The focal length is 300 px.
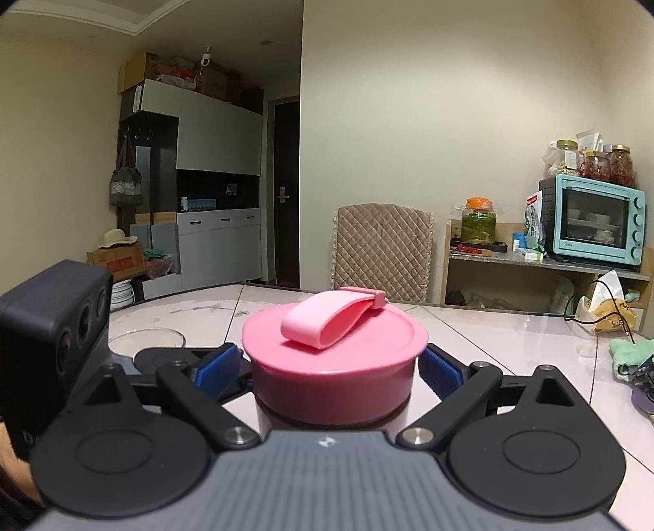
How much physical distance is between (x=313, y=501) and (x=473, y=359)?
414 mm

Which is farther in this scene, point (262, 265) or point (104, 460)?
point (262, 265)

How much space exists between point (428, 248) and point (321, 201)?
0.591 metres

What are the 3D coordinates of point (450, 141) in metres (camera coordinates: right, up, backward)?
(0.541, 0.598, -1.185)

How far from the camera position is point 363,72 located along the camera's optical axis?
126.0 centimetres

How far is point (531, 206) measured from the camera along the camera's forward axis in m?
0.964

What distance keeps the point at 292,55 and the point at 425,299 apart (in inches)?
93.38

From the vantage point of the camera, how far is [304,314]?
123 millimetres

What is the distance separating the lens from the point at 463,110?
112.8 centimetres

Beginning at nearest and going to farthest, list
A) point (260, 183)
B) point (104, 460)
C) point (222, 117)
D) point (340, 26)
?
point (104, 460)
point (340, 26)
point (222, 117)
point (260, 183)

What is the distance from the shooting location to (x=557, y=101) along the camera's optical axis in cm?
92.3

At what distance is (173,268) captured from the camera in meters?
2.220

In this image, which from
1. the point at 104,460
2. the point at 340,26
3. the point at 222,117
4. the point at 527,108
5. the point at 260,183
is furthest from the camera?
the point at 260,183

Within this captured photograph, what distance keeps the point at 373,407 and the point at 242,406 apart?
0.767 ft

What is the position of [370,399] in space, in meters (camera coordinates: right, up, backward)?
(0.016, -0.047, -0.108)

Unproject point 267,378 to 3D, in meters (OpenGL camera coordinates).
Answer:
(-0.024, -0.039, -0.111)

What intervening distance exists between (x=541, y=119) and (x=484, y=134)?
30.5 centimetres

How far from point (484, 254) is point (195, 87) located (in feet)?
8.241

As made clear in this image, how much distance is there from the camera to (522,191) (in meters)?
1.100

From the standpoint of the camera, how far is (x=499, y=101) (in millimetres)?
1050

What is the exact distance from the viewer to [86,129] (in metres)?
1.499

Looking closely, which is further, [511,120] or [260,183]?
[260,183]

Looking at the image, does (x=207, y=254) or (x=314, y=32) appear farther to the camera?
(x=207, y=254)
